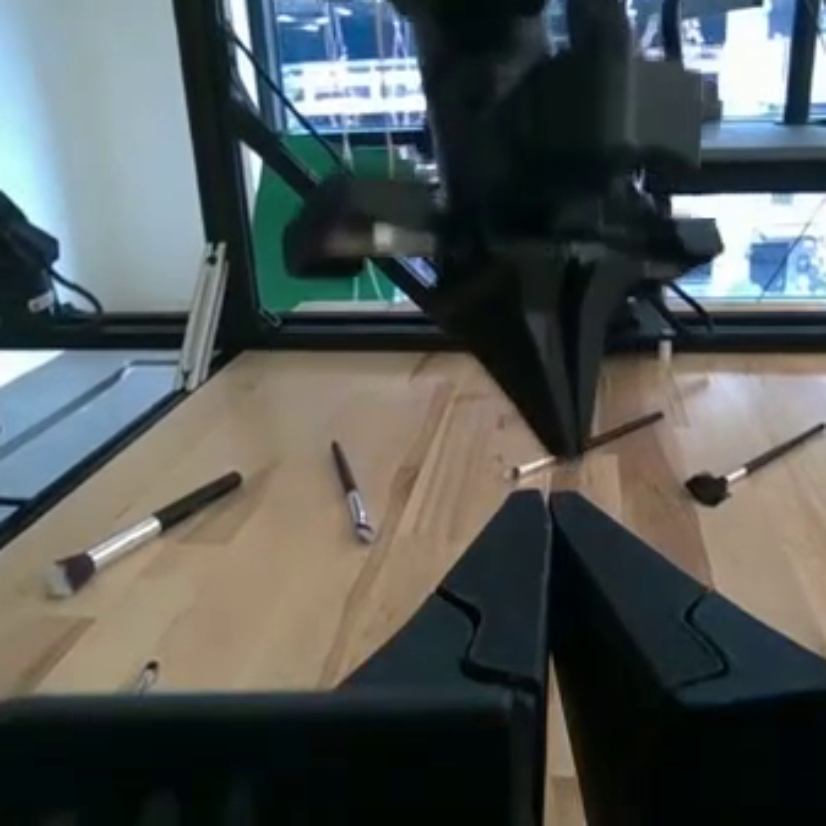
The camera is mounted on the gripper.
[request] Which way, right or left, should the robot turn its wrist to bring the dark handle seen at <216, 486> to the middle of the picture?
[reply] left
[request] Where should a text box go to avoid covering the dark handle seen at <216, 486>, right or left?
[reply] right
